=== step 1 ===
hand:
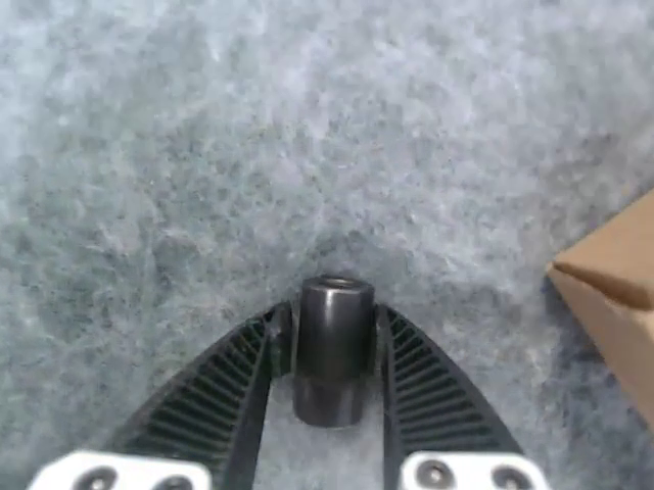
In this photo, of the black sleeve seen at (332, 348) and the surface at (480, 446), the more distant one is the black sleeve seen at (332, 348).
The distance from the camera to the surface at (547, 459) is 13.9 cm.
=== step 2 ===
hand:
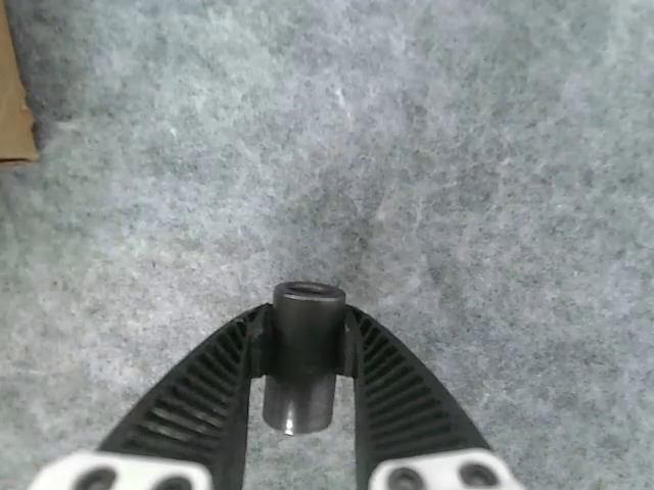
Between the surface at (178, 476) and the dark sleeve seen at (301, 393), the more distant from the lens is the dark sleeve seen at (301, 393).
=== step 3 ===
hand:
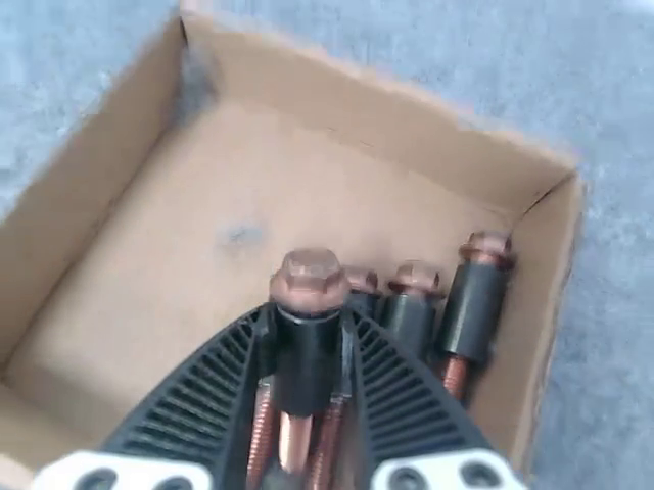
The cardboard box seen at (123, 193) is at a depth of 19.2 cm.
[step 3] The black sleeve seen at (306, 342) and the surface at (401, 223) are 9.0 cm apart.
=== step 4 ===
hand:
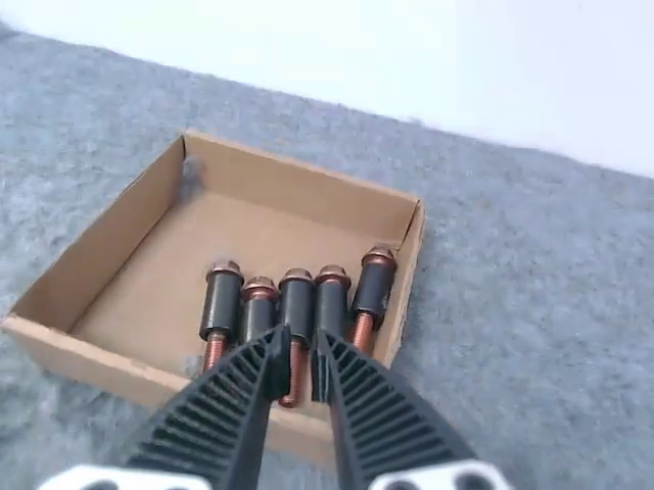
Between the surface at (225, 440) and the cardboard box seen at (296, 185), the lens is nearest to the surface at (225, 440).
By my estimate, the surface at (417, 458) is 8.0 cm from the camera.
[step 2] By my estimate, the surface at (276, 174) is 13.6 cm from the camera.
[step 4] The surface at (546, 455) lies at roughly 21.4 cm from the camera.
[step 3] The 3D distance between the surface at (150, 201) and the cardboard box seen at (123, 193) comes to 1.2 cm.
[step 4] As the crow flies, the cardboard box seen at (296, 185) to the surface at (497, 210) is 14.5 cm.
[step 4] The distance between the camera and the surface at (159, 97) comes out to 36.7 cm.
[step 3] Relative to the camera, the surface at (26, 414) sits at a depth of 15.0 cm.
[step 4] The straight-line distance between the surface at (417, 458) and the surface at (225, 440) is 3.5 cm.
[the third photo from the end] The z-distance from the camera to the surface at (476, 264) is 14.0 cm.
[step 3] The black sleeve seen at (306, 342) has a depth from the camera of 12.1 cm.
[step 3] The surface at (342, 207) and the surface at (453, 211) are 4.8 cm apart.
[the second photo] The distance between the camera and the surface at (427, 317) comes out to 14.3 cm.
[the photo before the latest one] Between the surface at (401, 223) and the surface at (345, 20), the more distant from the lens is the surface at (345, 20).
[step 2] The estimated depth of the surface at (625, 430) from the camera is 15.1 cm.
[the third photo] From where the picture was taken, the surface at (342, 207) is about 19.7 cm away.
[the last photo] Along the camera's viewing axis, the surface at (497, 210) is 32.4 cm out.
